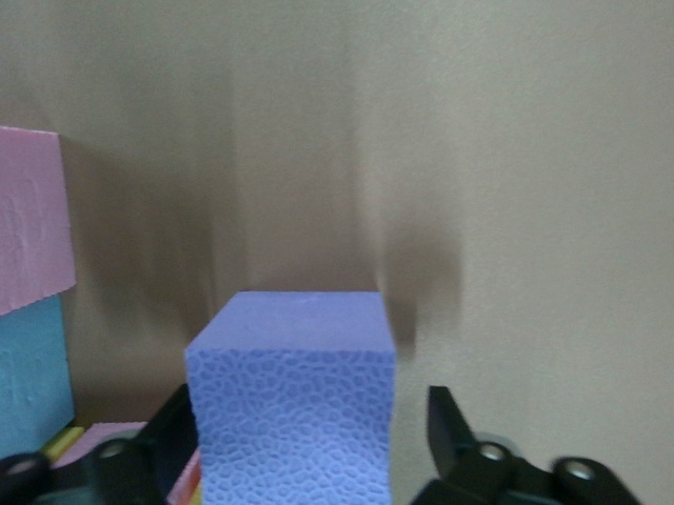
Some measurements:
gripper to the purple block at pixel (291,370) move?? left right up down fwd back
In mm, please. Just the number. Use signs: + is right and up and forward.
[-4, 33, -44]
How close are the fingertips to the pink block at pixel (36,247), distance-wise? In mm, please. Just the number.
123
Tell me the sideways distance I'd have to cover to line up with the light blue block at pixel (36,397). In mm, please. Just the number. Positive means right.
-113
